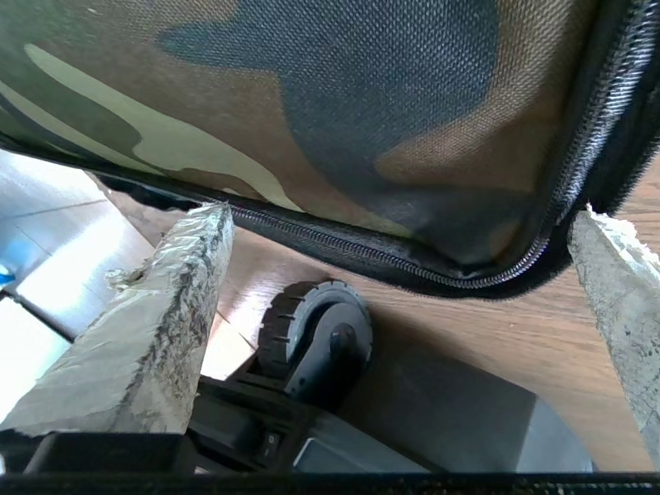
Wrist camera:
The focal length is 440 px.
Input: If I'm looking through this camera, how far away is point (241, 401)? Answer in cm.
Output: Approx. 44.3 cm.
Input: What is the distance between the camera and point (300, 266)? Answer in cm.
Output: Approx. 57.2 cm.
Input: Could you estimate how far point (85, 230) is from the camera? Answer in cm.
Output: Approx. 88.5 cm.
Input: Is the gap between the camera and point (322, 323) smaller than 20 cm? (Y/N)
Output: N.
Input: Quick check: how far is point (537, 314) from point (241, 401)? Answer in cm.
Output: Approx. 30.0 cm.
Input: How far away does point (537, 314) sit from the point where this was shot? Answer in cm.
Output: Approx. 41.0 cm.
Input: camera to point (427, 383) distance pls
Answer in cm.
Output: Approx. 45.4 cm.
